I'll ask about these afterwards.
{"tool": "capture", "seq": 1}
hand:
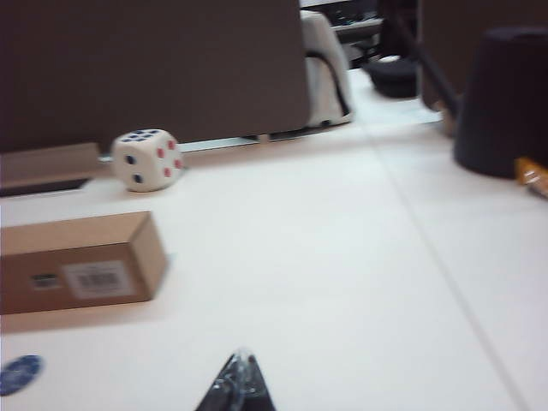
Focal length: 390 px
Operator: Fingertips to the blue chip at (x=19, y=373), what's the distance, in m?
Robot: 0.318 m.
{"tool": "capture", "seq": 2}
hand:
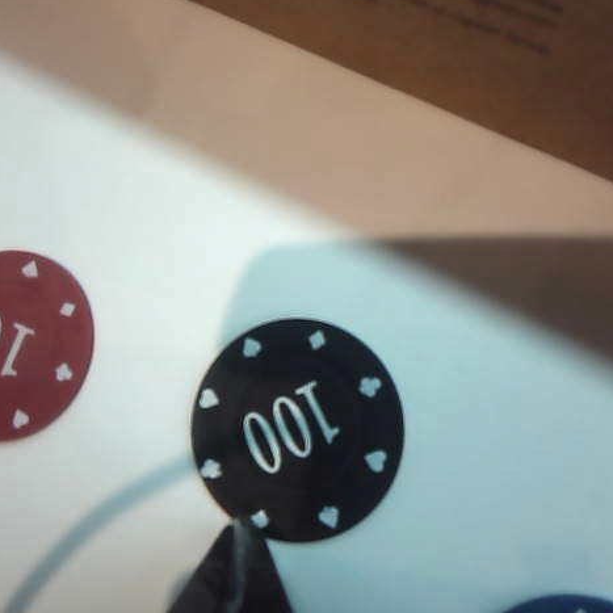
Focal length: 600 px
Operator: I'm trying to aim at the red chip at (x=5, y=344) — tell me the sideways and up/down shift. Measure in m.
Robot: Left: 0.051 m; up: 0.010 m.
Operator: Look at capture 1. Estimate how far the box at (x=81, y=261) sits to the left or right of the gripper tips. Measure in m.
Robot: Left: 0.178 m.
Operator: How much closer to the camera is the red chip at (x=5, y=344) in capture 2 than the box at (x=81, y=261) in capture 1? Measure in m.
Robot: 0.240 m.
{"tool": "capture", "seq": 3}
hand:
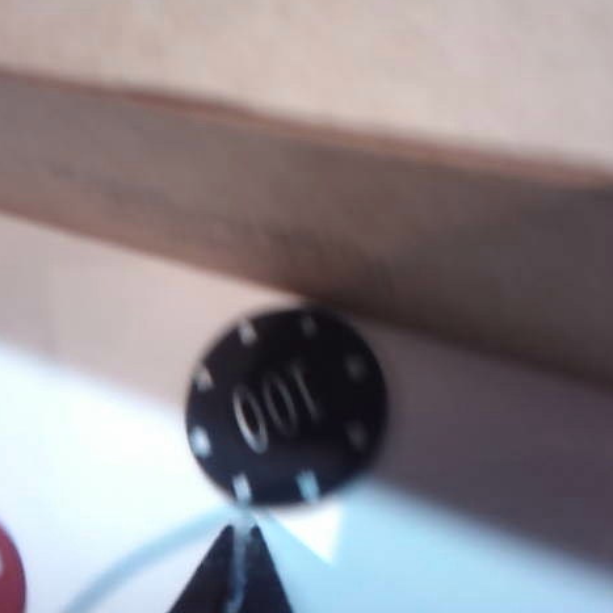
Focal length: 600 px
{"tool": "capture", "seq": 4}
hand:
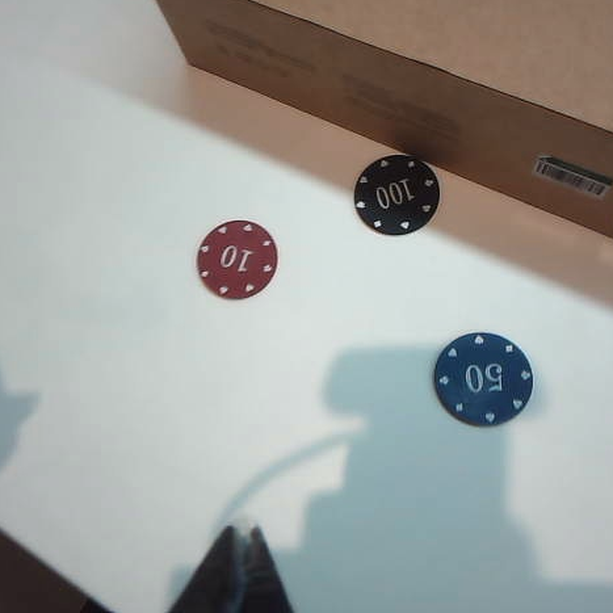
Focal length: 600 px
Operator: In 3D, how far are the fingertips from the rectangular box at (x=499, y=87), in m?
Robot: 0.173 m.
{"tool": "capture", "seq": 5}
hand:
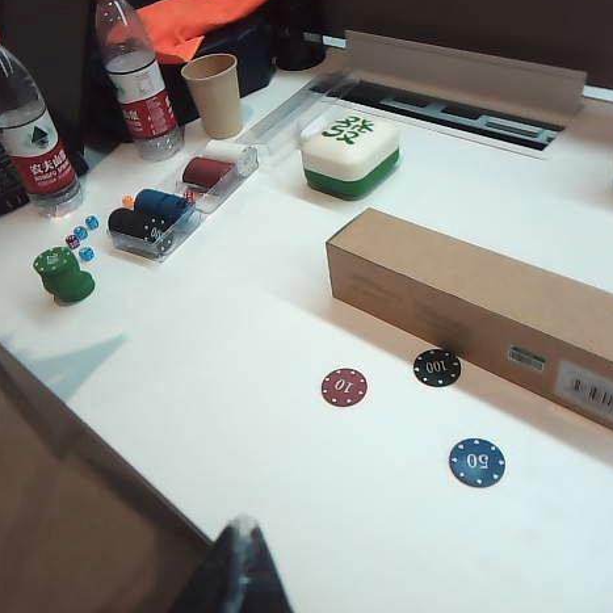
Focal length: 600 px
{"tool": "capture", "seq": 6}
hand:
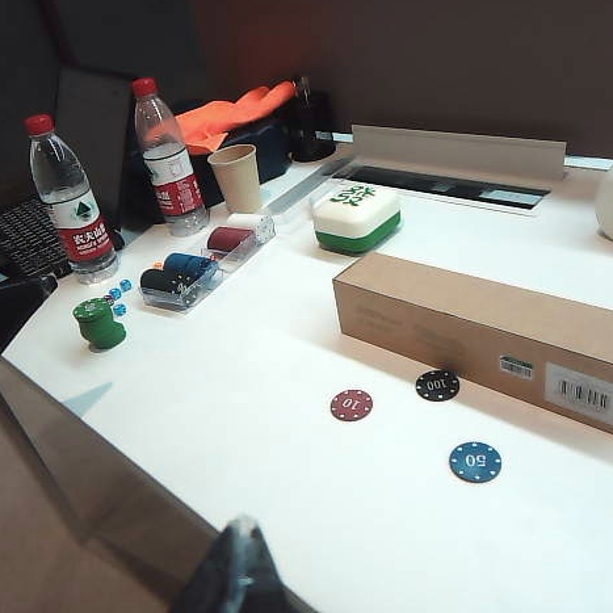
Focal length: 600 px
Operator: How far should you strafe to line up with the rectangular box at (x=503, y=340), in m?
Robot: Right: 0.170 m.
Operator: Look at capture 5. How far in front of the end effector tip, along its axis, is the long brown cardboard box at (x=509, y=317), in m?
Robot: 0.309 m.
